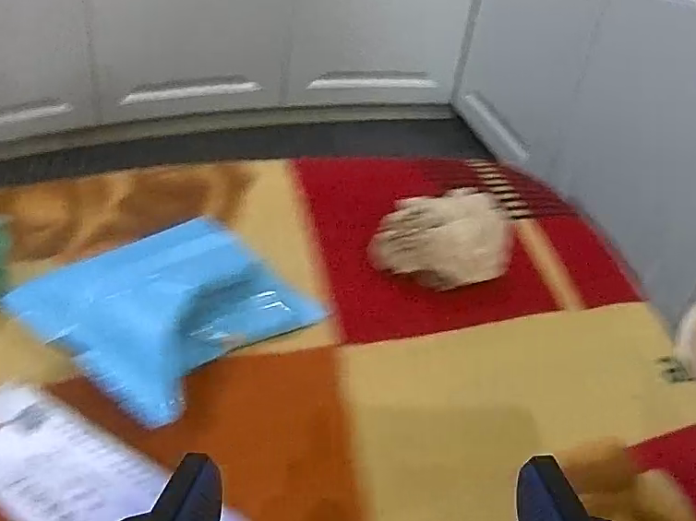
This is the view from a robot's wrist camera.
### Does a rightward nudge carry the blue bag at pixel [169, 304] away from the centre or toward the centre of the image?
Toward the centre

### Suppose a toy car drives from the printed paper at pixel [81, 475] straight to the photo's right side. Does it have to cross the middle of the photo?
Yes

